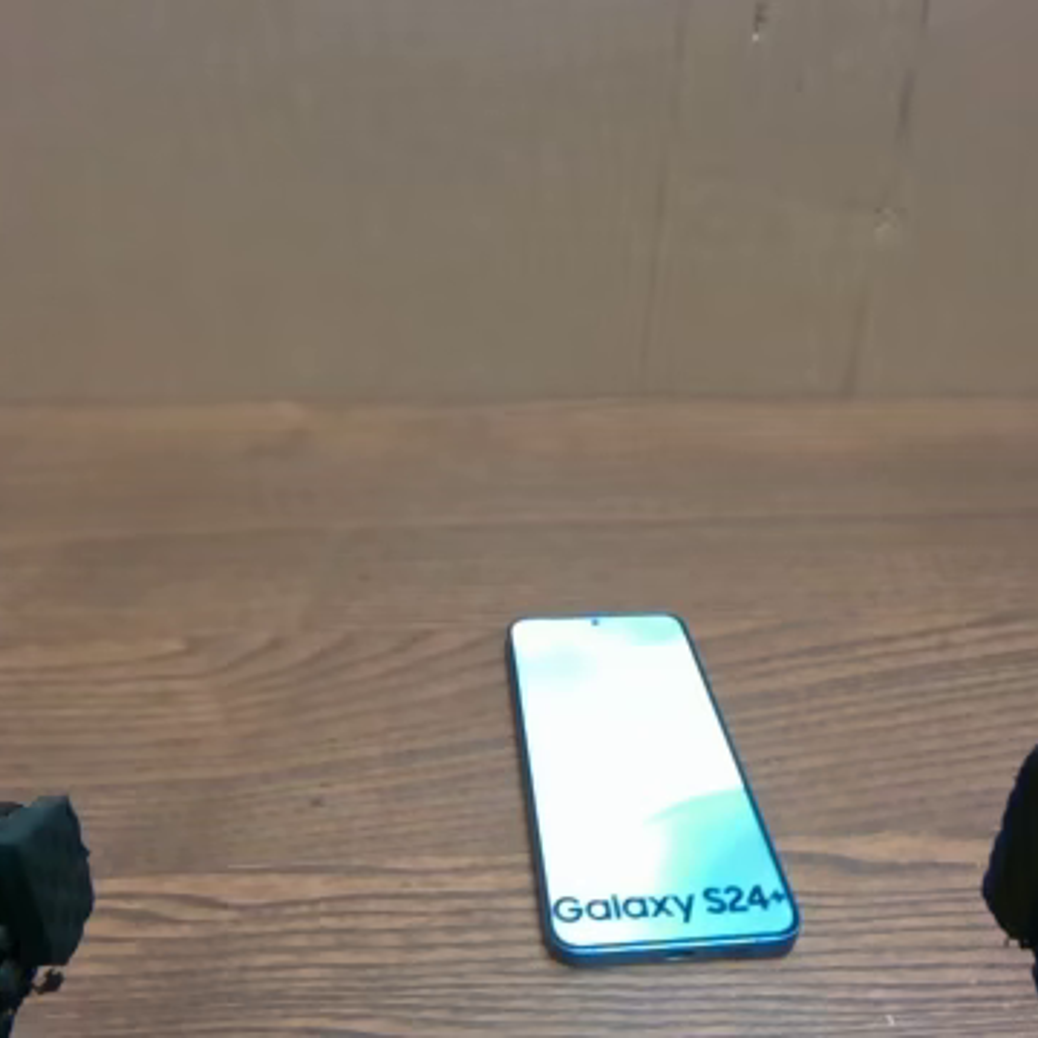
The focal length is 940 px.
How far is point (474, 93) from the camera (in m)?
0.528
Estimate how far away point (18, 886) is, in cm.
8.5
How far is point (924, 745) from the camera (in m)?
0.352
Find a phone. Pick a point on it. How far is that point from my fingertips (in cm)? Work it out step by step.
Where the fingertips would meet: at (498, 851), depth ≈ 9.5 cm
Phone: at (661, 877), depth ≈ 29.0 cm
Forward = object depth - fingertip depth = 29.0 - 9.5 = 19.5 cm
Right of the fingertips ≈ 4.9 cm
Down from the fingertips ≈ 7.7 cm
Total distance = sqrt(forward^2 + right^2 + down^2) = sqrt(19.5^2 + 4.9^2 + 7.7^2) = 21.5 cm
